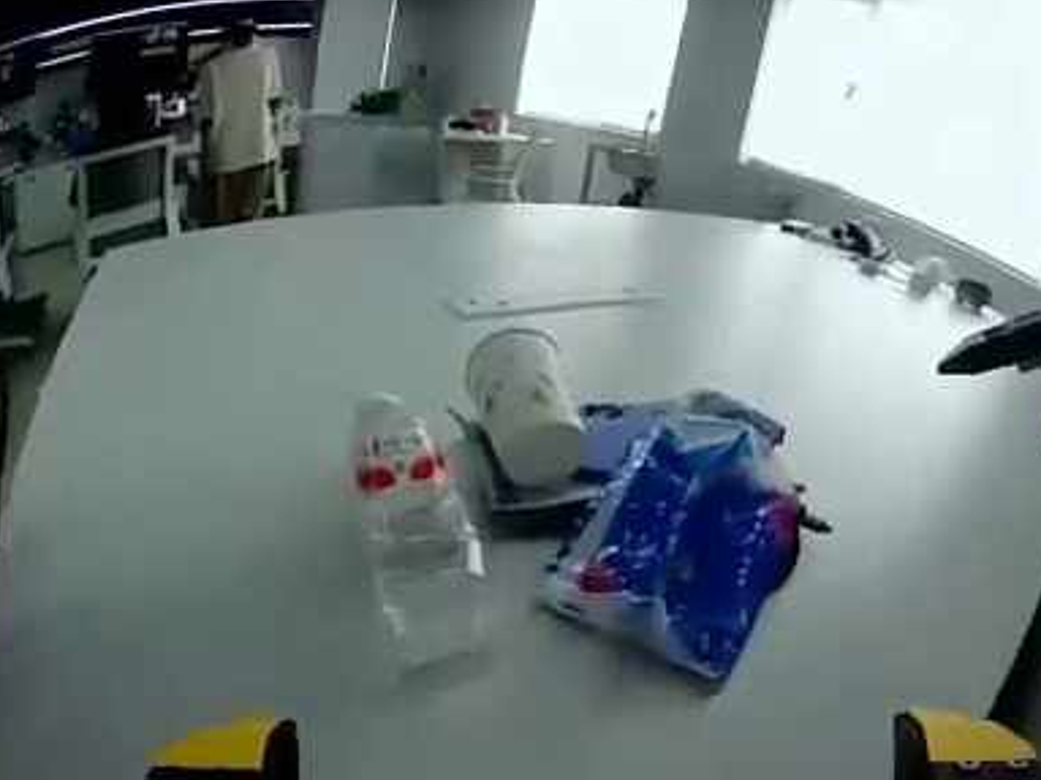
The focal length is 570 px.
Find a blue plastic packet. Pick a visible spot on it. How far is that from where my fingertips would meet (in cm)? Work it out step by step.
Where the fingertips would meet: pixel (584, 693), depth ~ 12.4 cm
Blue plastic packet: pixel (678, 553), depth ~ 29.1 cm
Ahead = object depth - fingertip depth = 29.1 - 12.4 = 16.7 cm
Right of the fingertips ~ 4.5 cm
Down from the fingertips ~ -0.9 cm
Total distance = sqrt(ahead**2 + right**2 + down**2) = sqrt(16.7**2 + 4.5**2 + (-0.9)**2) = 17.3 cm
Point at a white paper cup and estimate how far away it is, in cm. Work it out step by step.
Position in the image: (515, 384)
Opposite edges: (501, 330), (549, 486)
Apparent span = sqrt((549 - 501)**2 + (486 - 330)**2) = 163 px
Actual span ~ 10.2 cm
Distance = focal length * actual span / apparent span = 570 * 10.2 / 163 = 35.7 cm
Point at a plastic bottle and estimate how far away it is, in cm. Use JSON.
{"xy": [419, 534], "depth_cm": 25.0}
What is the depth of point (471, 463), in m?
0.373
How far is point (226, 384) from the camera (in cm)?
40.1
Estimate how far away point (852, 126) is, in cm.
220.3
